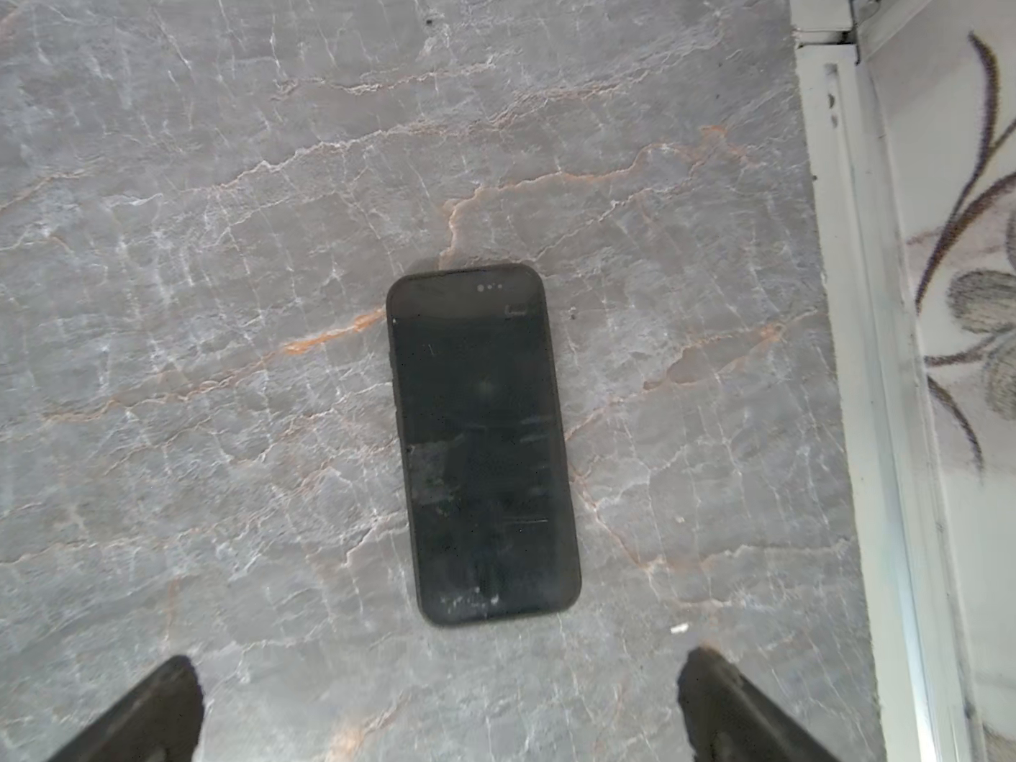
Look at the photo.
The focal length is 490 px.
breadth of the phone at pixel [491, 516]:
2.9 in.
